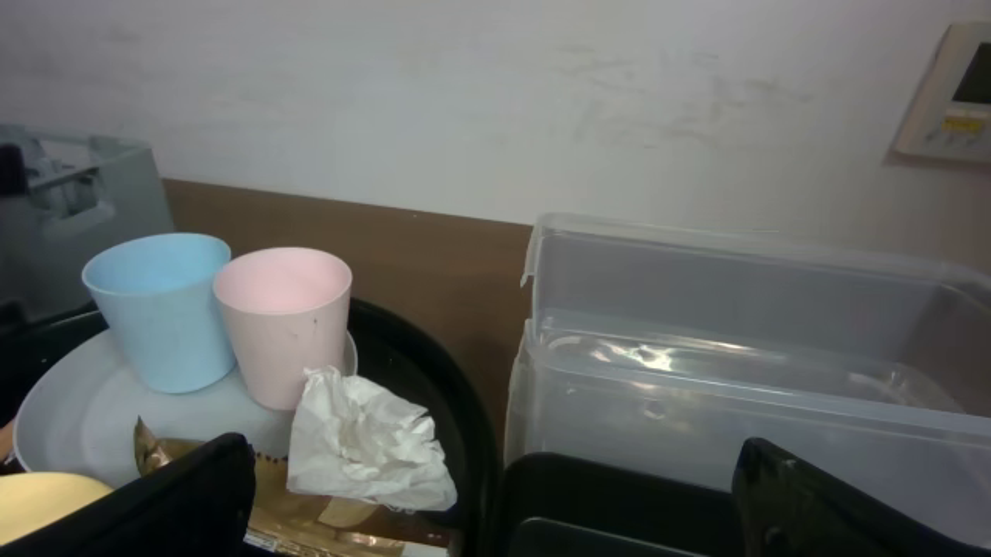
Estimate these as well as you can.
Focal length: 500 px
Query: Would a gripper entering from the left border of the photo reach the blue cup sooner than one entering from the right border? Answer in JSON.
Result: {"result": "yes"}
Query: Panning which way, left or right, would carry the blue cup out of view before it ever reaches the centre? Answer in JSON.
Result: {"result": "right"}
